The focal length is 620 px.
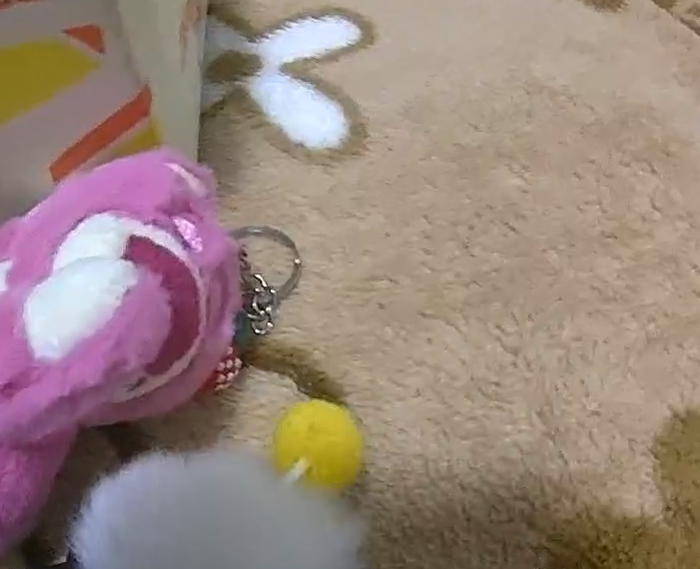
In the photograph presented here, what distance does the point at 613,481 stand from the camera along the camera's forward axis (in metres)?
0.14

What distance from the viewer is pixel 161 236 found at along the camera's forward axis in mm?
104

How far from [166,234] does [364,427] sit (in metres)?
0.06

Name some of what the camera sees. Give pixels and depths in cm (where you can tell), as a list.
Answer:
- yellow ball (319, 444): 10.0 cm
- bear (21, 379): 8.0 cm
- keyring (264, 258)

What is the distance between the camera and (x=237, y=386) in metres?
0.14

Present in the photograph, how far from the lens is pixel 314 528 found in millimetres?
91

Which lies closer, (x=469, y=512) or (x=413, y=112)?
(x=469, y=512)

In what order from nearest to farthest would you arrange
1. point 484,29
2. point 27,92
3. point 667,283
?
point 27,92
point 667,283
point 484,29

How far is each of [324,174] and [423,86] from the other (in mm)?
49

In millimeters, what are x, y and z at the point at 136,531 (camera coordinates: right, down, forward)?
(-32, 38, 84)

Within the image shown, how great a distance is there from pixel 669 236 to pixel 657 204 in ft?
0.04

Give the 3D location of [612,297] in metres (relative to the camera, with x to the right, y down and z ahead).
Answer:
(0.073, 0.002, 0.160)

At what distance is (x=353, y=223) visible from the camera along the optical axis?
0.16m

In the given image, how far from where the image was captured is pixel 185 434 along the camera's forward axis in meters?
0.13

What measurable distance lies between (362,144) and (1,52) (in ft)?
0.34

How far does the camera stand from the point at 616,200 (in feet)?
0.57

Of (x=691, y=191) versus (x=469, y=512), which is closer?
(x=469, y=512)

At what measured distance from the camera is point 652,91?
0.20 meters
